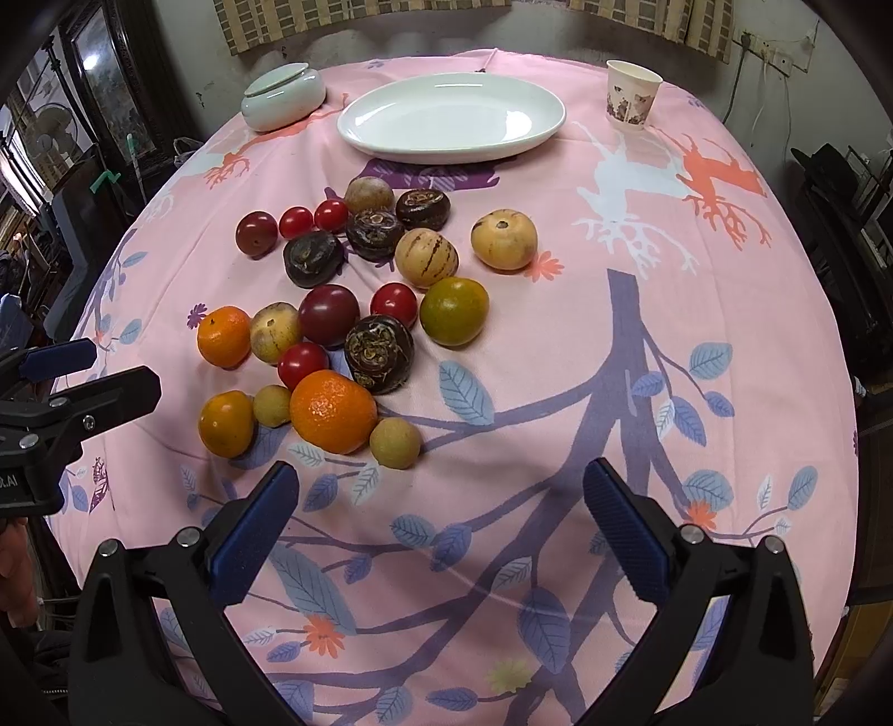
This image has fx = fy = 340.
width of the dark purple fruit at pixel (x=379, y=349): 4.0 cm
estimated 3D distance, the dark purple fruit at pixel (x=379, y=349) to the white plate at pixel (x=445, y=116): 32.7 cm
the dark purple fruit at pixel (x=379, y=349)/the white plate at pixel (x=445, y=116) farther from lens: The white plate
